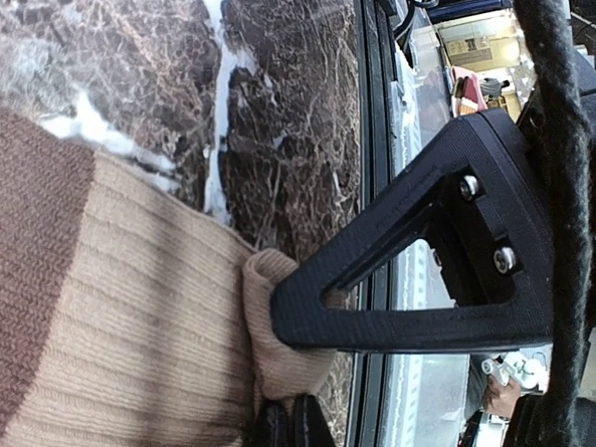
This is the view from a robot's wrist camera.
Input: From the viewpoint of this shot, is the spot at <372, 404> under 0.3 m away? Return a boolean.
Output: true
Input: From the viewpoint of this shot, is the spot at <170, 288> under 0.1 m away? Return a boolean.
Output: true
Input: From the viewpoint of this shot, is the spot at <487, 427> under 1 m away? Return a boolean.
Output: true
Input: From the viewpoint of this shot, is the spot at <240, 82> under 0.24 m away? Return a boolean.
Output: true
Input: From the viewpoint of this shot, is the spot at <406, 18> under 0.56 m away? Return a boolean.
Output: true
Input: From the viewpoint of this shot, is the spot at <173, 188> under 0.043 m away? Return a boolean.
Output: false
